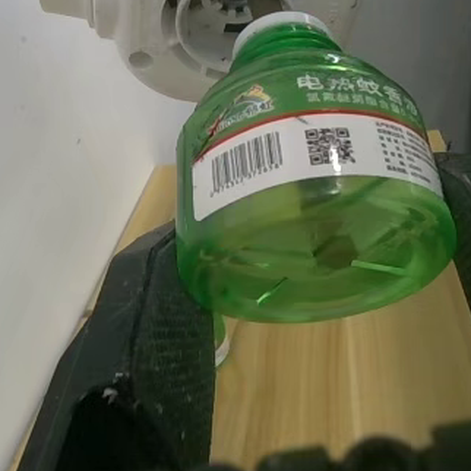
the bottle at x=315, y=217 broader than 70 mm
no
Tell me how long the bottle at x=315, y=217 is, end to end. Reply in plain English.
Estimated 54 mm.
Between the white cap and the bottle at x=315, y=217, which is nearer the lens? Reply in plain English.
Closer: the bottle
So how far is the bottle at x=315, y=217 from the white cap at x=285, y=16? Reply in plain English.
About 47 mm, straight-line.
